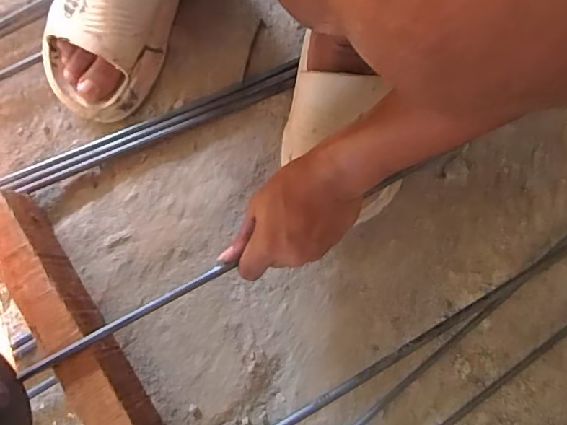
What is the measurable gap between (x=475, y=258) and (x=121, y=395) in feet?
1.158

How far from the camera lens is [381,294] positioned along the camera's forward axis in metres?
0.455

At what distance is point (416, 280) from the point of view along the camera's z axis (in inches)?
17.95

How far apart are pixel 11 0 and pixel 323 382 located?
55.4 centimetres

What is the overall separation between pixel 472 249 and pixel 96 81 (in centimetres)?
42.4

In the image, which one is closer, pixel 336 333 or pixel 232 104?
pixel 336 333

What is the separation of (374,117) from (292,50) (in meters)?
0.221

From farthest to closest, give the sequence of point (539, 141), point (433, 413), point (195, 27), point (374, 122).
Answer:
point (195, 27), point (539, 141), point (433, 413), point (374, 122)

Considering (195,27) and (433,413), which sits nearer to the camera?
(433,413)

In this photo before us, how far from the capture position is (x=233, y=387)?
44.4 centimetres

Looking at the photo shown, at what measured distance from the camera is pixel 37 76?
53.4cm

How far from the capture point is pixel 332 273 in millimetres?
462

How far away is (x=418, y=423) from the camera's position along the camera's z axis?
0.426m

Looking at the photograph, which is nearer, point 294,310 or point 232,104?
point 294,310

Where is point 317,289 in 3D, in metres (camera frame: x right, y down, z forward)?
(0.034, 0.078, 0.459)

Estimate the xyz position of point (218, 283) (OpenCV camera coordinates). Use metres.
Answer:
(-0.064, 0.072, 0.467)

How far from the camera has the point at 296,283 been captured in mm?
461

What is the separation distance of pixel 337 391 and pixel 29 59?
48.2cm

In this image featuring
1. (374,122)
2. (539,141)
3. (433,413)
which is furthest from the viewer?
(539,141)

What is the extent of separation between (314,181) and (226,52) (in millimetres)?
230

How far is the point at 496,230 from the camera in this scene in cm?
46.3

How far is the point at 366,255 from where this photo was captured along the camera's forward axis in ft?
1.525

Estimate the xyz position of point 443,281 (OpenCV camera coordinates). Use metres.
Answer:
(0.161, 0.069, 0.453)
